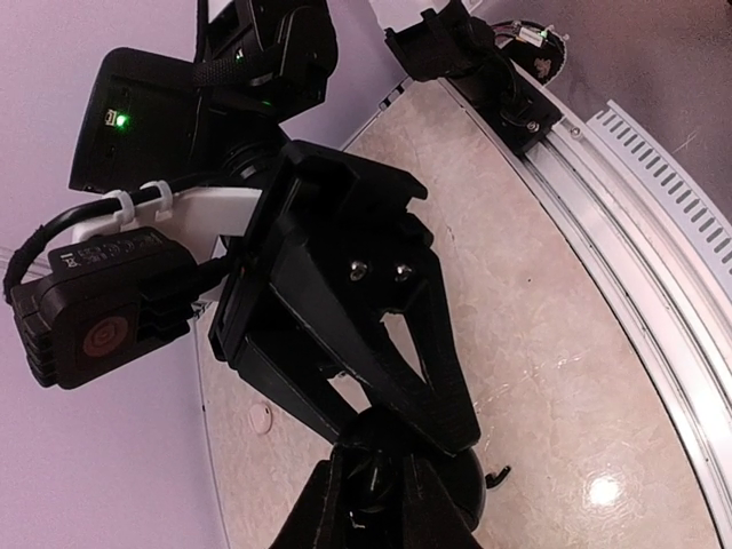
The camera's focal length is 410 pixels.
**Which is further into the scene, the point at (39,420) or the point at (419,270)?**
the point at (39,420)

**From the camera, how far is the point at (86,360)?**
about 9.0 centimeters

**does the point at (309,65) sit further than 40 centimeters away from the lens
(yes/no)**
no

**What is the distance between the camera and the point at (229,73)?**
about 17.4 centimeters

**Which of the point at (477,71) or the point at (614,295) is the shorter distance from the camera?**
the point at (614,295)

